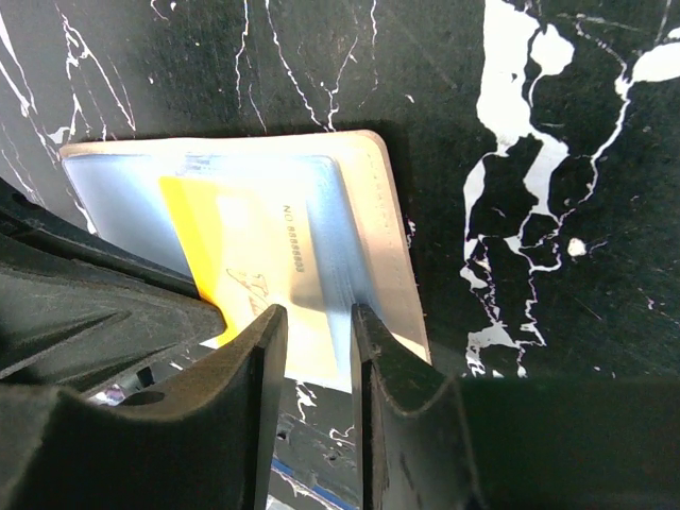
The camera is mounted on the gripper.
### Measure the straight-line distance from the surface at [140, 90] to the surface at [318, 151].
7.7 centimeters

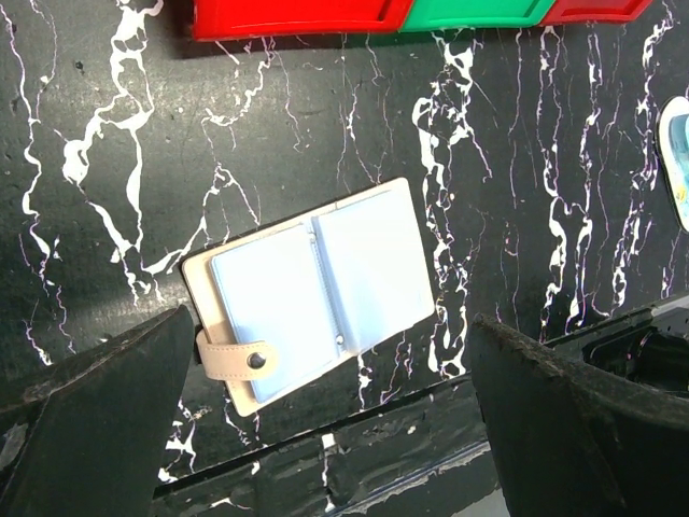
### Measure the straight-line distance from the surface at [571, 144] to the surface at [178, 96].
33.5 centimeters

